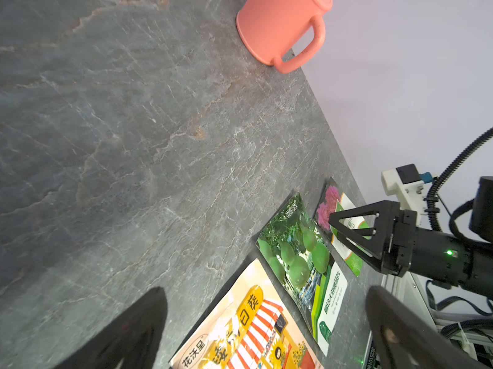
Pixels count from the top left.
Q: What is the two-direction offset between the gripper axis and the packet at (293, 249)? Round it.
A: Right 4 centimetres and down 12 centimetres.
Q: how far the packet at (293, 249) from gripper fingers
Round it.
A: 20 centimetres.
